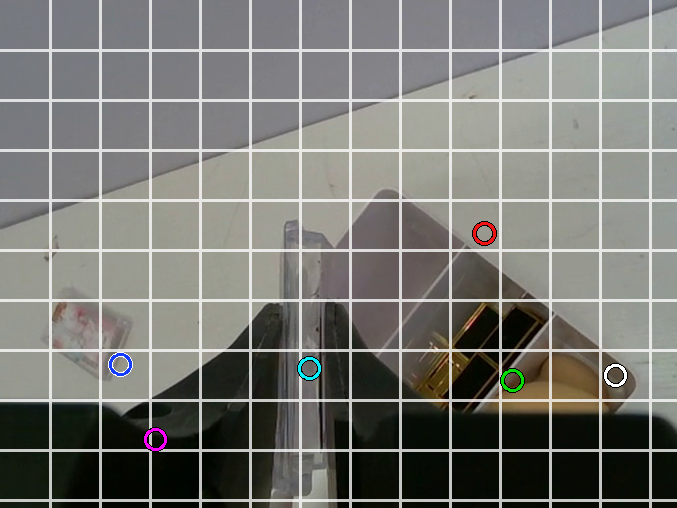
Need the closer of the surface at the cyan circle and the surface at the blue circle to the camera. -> Of the surface at the cyan circle and the surface at the blue circle, the one in front from the camera's view is the surface at the cyan circle.
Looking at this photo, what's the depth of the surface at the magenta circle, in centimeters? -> Relative to the camera, the surface at the magenta circle sits at a depth of 4.2 cm.
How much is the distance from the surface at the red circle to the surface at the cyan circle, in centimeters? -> As the crow flies, the surface at the red circle to the surface at the cyan circle is 26.3 cm.
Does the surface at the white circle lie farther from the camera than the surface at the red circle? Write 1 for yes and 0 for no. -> 0
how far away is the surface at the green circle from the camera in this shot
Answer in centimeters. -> The image puts the surface at the green circle at a depth of 26.1 cm.
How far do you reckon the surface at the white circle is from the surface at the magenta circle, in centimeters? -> The estimated distance from the surface at the magenta circle to the surface at the white circle is 27.3 cm.
